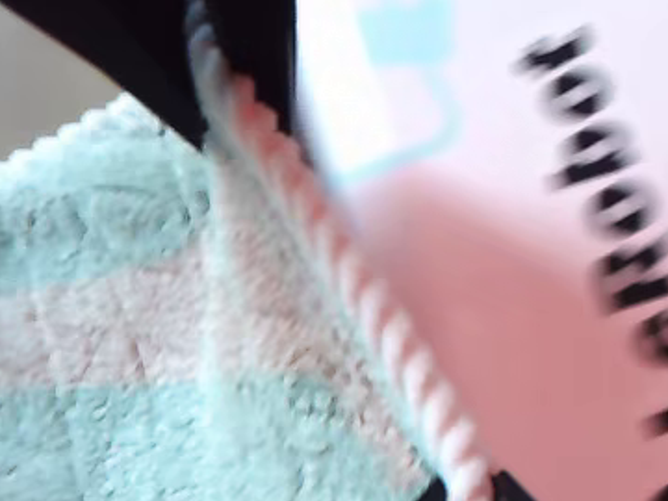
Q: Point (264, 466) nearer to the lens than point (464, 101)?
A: yes
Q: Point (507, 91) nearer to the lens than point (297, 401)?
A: no
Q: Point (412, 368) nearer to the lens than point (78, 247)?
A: yes
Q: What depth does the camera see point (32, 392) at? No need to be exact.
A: roughly 0.20m
